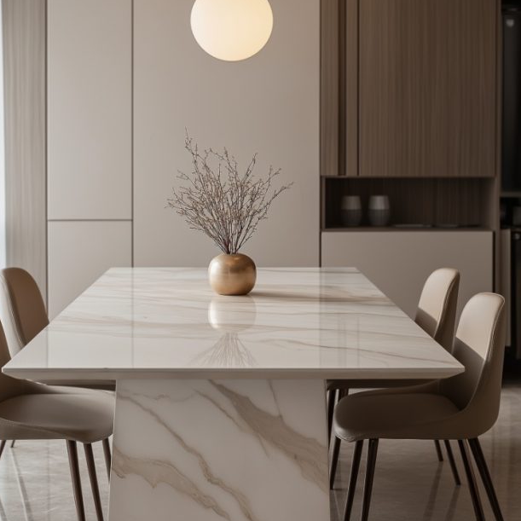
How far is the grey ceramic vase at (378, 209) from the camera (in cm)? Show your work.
Endpoints: (379, 195), (379, 227)
Real size ≈ 18.0 cm
Apparent size = 227 - 195 = 32 px
Focal length ≈ 900 px
Distance = focal length × real size / apparent size = 900 × 18.0 / 32 = 506.2 cm
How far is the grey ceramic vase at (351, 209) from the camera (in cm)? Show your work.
Endpoints: (350, 195), (352, 227)
Real size ≈ 17.9 cm
Apparent size = √((352 - 350)² + (227 - 195)²) = 32 px
Distance = focal length × real size / apparent size = 900 × 17.9 / 32 = 503.4 cm
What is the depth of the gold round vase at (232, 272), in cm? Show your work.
Endpoints: (208, 274), (256, 274)
Real size ≈ 17.0 cm
Apparent size = 256 - 208 = 48 px
Distance = focal length × real size / apparent size = 900 × 17.0 / 48 = 318.8 cm
